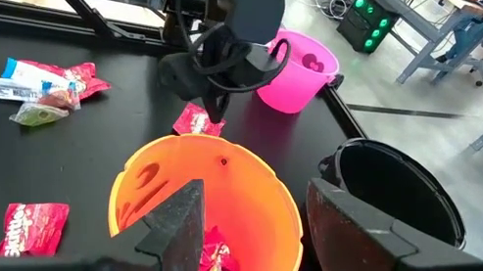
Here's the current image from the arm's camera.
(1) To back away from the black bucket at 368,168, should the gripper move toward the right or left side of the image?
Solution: left
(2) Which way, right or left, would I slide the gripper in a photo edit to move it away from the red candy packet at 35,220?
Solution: right
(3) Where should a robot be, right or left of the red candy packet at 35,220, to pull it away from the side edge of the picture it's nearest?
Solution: right
